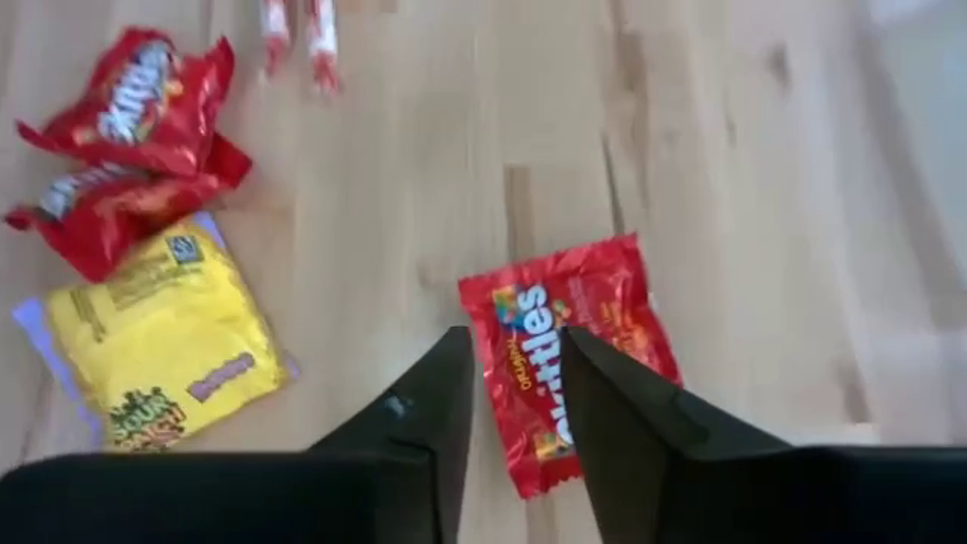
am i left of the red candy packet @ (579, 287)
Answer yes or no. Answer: Yes
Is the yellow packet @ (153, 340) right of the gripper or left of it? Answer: Left
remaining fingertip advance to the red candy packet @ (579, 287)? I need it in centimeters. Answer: 7.8 cm
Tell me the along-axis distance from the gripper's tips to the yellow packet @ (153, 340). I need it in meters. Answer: 0.056 m
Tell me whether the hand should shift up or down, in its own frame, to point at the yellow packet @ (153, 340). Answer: Down
